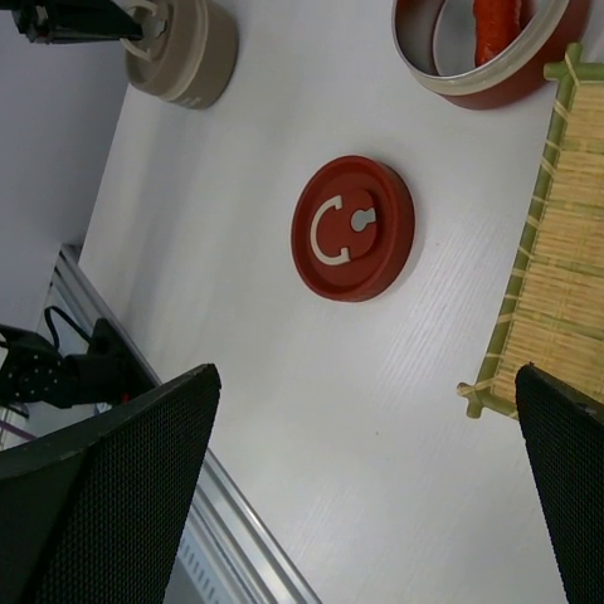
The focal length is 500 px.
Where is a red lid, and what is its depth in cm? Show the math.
Pixel: (355, 217)
Opposite edges: (329, 298), (375, 161)
Span in the image = √((375 − 329)² + (298 − 161)²) = 145 px
True span ≈ 11.2 cm
Depth = focal length × true span / span in the image = 500 × 11.2 / 145 = 38.6 cm
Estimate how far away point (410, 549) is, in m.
0.357
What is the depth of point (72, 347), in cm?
75.5
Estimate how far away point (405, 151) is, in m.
0.378
